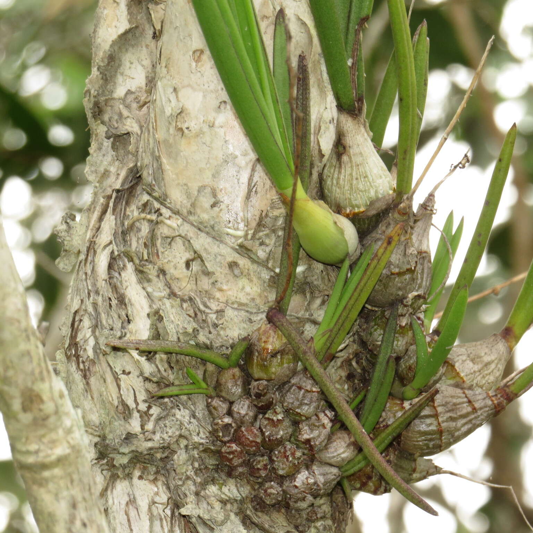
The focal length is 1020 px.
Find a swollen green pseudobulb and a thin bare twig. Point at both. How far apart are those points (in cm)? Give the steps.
Swollen green pseudobulb: at (321, 229), depth ≈ 35.8 cm
Thin bare twig: at (456, 115), depth ≈ 38.8 cm
Offset across the image ≈ 6.7 cm
Depth offset = 38.8 - 35.8 = 3.0 cm
Distance = √(offset across the image² + depth offset²) = √(6.7² + 3.0²) = 7.3 cm
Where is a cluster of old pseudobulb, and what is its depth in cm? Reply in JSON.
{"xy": [276, 426], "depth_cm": 37.3}
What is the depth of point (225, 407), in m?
0.374
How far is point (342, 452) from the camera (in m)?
0.378
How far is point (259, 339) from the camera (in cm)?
37.1
